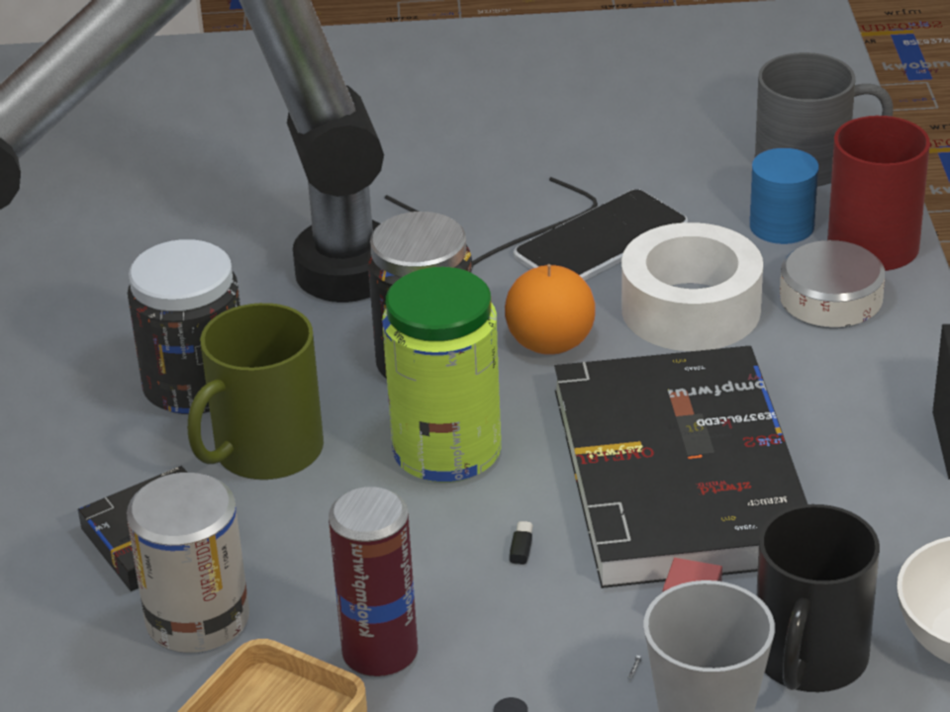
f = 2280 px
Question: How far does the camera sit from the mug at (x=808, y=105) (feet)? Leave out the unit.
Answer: 6.5

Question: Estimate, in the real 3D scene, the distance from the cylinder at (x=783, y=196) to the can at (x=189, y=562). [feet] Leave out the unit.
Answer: 2.2

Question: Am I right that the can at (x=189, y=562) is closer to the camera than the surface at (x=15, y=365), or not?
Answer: yes

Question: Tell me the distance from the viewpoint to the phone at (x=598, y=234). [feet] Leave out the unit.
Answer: 6.5

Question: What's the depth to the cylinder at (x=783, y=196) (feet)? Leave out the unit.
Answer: 6.4

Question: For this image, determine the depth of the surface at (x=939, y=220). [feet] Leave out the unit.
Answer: 11.8

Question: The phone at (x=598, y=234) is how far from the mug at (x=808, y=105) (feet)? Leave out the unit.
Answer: 0.7

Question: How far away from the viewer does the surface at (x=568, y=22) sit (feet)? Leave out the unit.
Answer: 7.5

